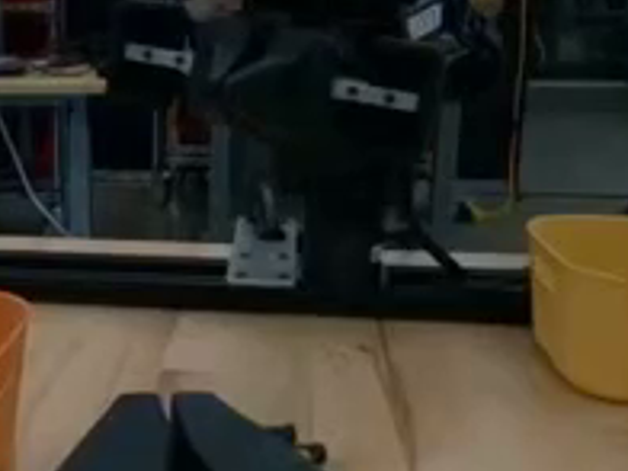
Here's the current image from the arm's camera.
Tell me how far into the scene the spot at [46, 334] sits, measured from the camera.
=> about 692 millimetres
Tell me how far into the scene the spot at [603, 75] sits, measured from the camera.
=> about 4934 millimetres
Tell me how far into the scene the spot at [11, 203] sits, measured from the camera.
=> about 3713 millimetres
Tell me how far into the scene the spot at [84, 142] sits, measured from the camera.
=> about 3094 millimetres
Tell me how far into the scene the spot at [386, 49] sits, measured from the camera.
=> about 576 millimetres
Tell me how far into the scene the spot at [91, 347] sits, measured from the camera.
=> about 677 millimetres
